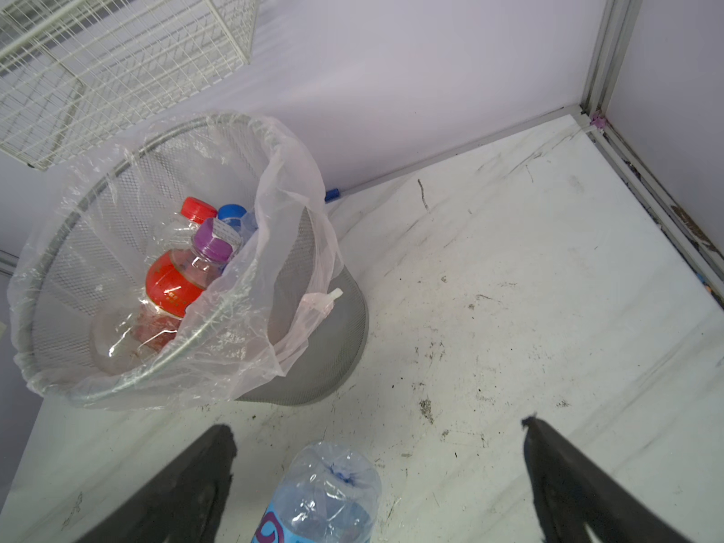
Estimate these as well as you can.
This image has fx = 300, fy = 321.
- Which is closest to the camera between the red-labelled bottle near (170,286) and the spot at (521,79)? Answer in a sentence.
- Of the spot at (521,79) and the red-labelled bottle near (170,286), the one nearer the lens is the red-labelled bottle near (170,286).
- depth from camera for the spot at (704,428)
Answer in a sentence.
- Relative to the camera, the spot at (704,428) sits at a depth of 29.2 centimetres.
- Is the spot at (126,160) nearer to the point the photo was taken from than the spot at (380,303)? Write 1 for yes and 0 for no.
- 1
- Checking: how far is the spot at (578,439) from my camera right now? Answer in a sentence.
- Along the camera's viewing axis, the spot at (578,439) is 32.3 centimetres out.
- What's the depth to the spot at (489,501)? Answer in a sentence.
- The depth of the spot at (489,501) is 32.8 centimetres.
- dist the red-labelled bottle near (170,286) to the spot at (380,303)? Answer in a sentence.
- The spot at (380,303) lies at a distance from the red-labelled bottle near (170,286) of about 29.6 centimetres.
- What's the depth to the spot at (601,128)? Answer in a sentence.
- The spot at (601,128) sits 51.5 centimetres from the camera.
